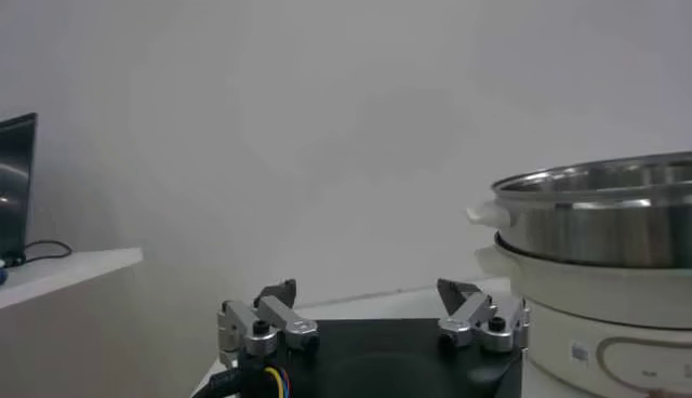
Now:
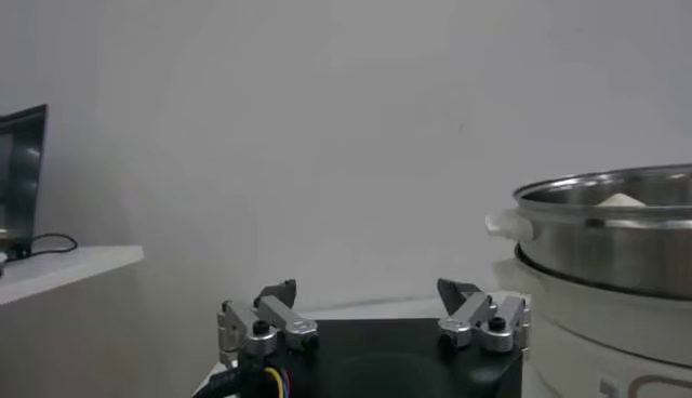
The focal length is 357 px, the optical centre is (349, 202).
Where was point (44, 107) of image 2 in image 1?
[33, 116]
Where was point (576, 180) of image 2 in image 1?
[547, 173]
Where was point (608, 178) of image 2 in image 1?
[574, 172]
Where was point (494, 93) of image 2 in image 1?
[470, 96]
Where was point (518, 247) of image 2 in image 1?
[497, 234]
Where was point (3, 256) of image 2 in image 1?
[1, 263]
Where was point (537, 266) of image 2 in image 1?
[514, 249]
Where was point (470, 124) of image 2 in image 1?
[449, 125]
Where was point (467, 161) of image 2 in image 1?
[448, 160]
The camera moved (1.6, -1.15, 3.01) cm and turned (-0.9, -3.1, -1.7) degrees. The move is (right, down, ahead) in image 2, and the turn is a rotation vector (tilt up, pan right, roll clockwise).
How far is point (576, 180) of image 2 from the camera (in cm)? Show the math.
Same point in image 1: (547, 173)
Lens distortion: small
Corrected for the turn = (547, 173) rotated by (0.9, 3.1, 1.7) degrees = (574, 173)
Disparity in y = 173 - 180 = -7 px, too small to triangulate
Depth ≈ 47.7 cm
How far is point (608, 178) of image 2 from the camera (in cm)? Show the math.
Same point in image 1: (574, 172)
Lens distortion: small
Corrected for the turn = (574, 172) rotated by (0.9, 3.1, 1.7) degrees = (603, 172)
Disparity in y = 172 - 178 = -6 px, too small to triangulate
Depth ≈ 46.9 cm
